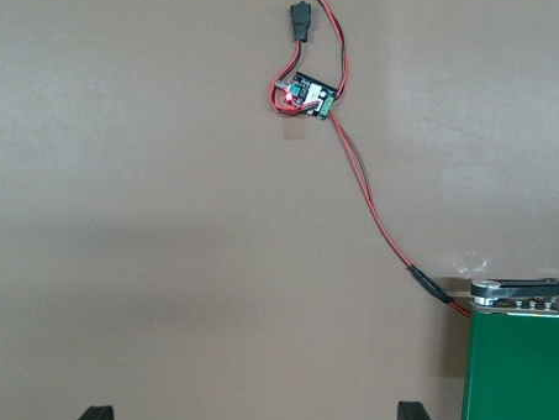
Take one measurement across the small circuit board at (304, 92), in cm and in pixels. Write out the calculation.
Physical size ~ 5.0 cm
Edges: (289, 85), (331, 106)
Apparent size = sqrt((331 - 289)**2 + (106 - 85)**2) = 47 px
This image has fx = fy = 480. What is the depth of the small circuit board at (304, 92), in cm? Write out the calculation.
Depth = focal length * physical size / apparent size = 480 * 5.0 / 47 = 51.1 cm
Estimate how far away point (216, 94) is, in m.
0.519
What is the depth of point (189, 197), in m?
0.537
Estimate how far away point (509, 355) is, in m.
0.474
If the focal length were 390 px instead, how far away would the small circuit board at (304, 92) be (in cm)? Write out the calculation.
Depth = focal length * physical size / apparent size = 390 * 5.0 / 47 = 41.5 cm
